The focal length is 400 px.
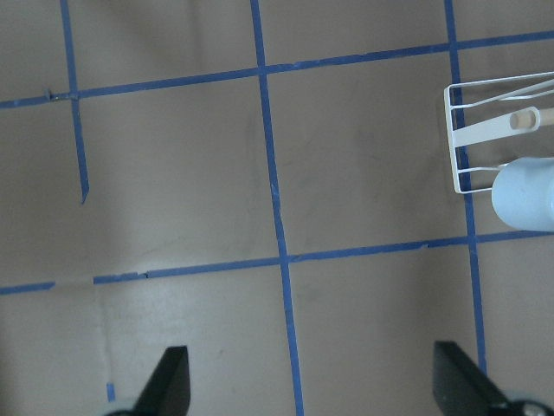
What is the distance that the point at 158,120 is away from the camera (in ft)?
1.682

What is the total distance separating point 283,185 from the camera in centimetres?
51.0

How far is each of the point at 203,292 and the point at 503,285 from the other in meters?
0.380

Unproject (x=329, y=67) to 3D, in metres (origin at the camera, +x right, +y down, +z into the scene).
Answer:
(0.063, -0.175, 0.501)

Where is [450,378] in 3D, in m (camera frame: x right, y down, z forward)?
(0.056, 0.055, 0.130)

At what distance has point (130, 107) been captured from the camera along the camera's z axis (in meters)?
0.513

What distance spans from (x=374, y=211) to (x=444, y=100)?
0.531ft

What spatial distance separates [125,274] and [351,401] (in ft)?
1.103

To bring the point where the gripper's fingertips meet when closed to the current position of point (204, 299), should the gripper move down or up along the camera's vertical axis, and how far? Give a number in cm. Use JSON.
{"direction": "down", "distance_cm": 6.1}

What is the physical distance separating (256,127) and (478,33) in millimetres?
295

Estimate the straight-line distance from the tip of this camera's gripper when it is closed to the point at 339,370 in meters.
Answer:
0.395

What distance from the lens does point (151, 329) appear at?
526mm

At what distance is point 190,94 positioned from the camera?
0.509 m

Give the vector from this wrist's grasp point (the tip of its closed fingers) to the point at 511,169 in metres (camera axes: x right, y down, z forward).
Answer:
(0.224, -0.097, 0.248)

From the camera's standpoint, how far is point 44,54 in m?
0.514

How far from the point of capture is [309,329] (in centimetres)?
51.8

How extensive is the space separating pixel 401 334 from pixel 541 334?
17.6cm

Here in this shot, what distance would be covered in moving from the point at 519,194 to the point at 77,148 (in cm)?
51.2

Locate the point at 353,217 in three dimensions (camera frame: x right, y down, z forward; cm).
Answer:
(9.4, 1.2, 50.9)

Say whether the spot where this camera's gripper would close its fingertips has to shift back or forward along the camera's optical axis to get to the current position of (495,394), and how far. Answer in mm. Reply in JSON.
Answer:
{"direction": "back", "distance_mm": 49}

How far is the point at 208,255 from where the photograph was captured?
1.701 ft

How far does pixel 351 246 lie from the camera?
511 millimetres
